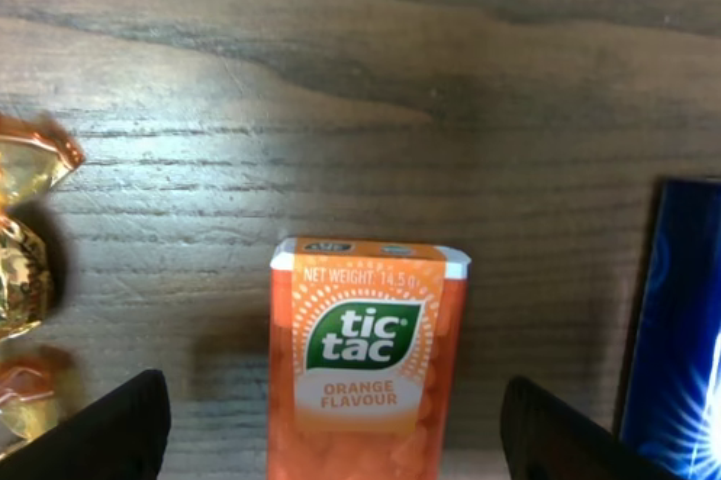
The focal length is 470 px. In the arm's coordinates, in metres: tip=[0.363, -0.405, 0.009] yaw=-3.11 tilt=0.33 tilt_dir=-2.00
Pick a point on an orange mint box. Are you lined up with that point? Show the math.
Orange mint box: pixel (367, 360)
Spot straight below the gripper: (326, 404)
Offset right in the picture: about 0.008 m
Offset up in the picture: about 0.011 m
Picture right, in the arm's axes = (cos(yaw), sin(yaw)) = (cos(-3.11), sin(-3.11)) = (-1.000, -0.032)
Picture up, in the arm's axes = (-sin(yaw), cos(yaw)) = (0.032, -1.000)
Move = offset right * picture right + offset up * picture up = 0.008 * (-1.000, -0.032) + 0.011 * (0.032, -1.000) = (-0.008, -0.011) m
Target = tip + move = (0.363, -0.405) + (-0.008, -0.011) = (0.355, -0.416) m
Length of the move = sqrt((-0.008)^2 + (-0.011)^2) = 0.014 m
Lined up (within 0.02 m)? 0.014 < 0.02, so yes
